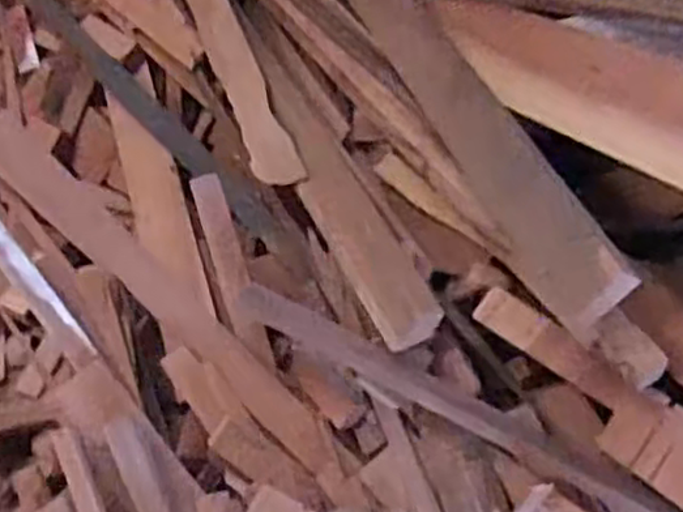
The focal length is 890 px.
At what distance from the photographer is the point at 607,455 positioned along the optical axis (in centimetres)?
89.7

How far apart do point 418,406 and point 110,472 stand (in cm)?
34.0

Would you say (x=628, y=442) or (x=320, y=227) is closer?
(x=628, y=442)

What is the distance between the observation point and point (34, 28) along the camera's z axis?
1.427 metres

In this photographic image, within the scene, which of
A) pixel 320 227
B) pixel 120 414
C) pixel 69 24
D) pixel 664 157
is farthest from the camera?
pixel 69 24

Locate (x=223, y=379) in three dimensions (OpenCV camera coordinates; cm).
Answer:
(-13.2, 13.8, 99.2)

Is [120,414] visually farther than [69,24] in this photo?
No

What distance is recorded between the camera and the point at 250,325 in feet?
3.297

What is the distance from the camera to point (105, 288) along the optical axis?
1.208 meters

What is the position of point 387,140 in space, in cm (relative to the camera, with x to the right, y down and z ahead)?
(5.4, -13.9, 107.9)

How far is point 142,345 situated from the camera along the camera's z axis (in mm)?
1211

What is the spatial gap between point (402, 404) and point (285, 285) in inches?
9.73

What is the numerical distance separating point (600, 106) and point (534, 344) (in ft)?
0.814

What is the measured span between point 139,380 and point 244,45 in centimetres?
47.1

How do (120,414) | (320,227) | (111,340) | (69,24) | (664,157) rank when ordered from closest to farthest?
(664,157)
(120,414)
(320,227)
(111,340)
(69,24)

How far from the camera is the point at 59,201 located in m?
1.378

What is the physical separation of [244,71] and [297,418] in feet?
1.486

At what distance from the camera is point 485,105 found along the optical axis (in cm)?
96.8

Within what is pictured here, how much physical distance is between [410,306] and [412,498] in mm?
222

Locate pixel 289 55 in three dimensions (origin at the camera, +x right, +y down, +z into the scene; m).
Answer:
(-0.070, -0.265, 1.178)

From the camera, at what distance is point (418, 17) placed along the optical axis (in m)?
1.114

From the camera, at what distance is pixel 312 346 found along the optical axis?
1010mm
